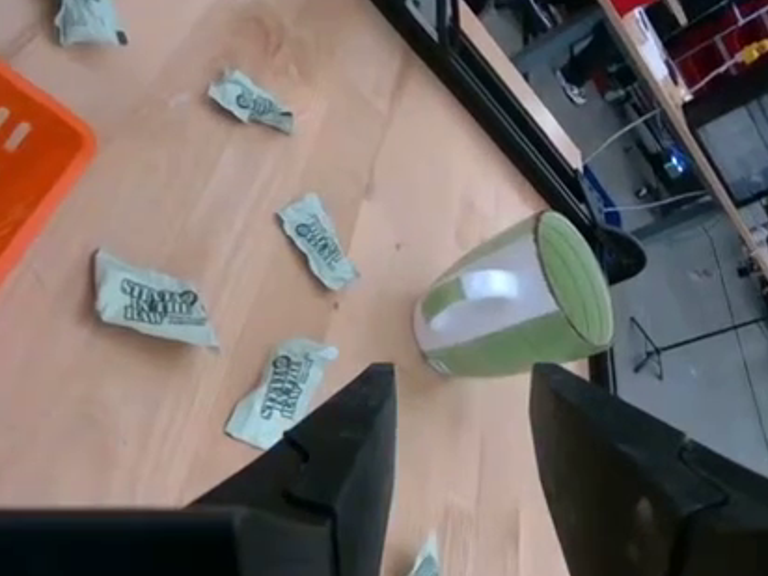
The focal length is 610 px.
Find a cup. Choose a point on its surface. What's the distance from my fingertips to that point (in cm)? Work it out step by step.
Where the fingertips would meet: at (460, 389), depth ≈ 10.9 cm
Cup: at (521, 319), depth ≈ 32.6 cm
Forward = object depth − fingertip depth = 32.6 − 10.9 = 21.7 cm
Right of the fingertips ≈ 5.4 cm
Down from the fingertips ≈ 0.0 cm
Distance = √(forward² + right² + down²) = √(21.7² + 5.4² + 0.0²) = 22.4 cm
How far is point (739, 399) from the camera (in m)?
4.159
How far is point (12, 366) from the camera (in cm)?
20.7
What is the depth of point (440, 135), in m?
0.517
